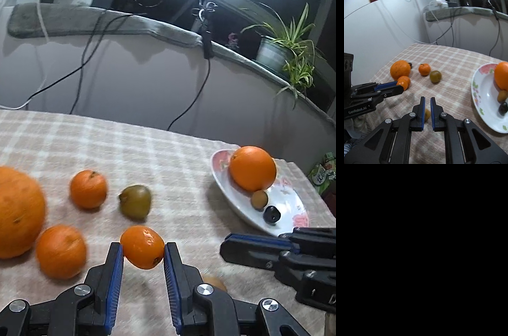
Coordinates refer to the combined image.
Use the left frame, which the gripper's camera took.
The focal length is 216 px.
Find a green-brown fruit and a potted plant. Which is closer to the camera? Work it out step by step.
Green-brown fruit: pixel (135, 201), depth: about 20.1 cm
Potted plant: pixel (285, 48), depth: about 42.9 cm
Compare the depths: 20.1 < 42.9
Answer: green-brown fruit
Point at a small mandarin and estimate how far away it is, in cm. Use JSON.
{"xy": [142, 247], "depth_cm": 11.8}
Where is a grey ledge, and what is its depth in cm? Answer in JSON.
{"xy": [92, 22], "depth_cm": 33.2}
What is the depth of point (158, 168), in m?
0.288
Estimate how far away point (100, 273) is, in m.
0.093
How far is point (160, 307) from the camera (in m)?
0.151
